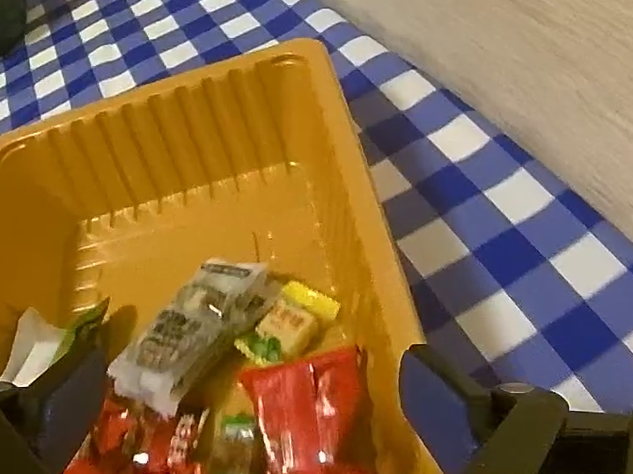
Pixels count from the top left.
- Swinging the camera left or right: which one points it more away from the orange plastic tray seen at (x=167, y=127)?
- right
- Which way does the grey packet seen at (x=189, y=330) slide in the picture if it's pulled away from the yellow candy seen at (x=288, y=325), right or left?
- left
